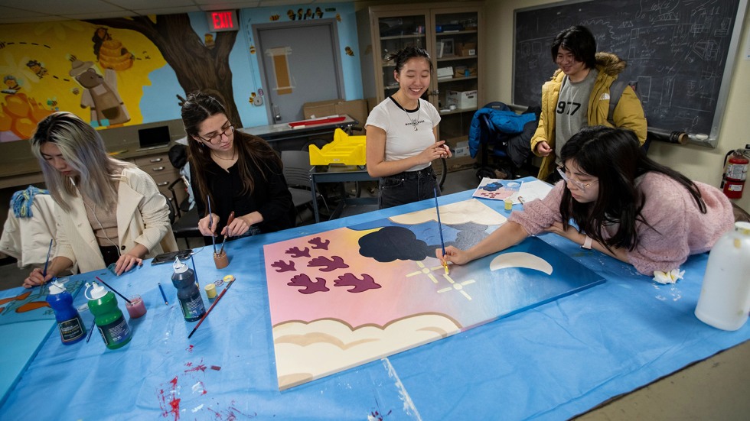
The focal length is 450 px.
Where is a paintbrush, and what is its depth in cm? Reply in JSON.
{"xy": [441, 231], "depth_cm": 140.6}
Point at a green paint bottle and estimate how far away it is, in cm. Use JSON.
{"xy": [108, 316], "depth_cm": 106.0}
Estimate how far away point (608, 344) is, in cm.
95.9
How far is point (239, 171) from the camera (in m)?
1.592
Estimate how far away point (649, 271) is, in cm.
114.3
